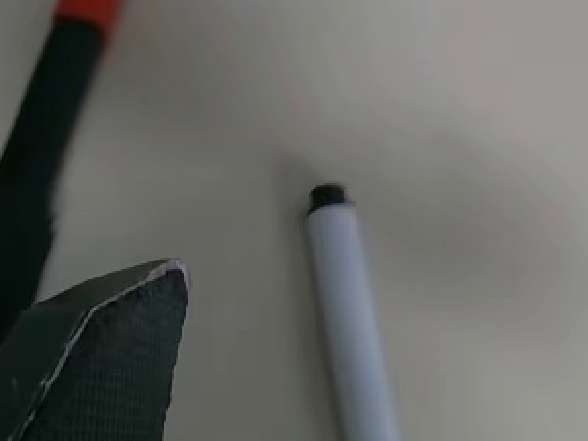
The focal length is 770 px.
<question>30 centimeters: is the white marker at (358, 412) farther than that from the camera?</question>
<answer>no</answer>
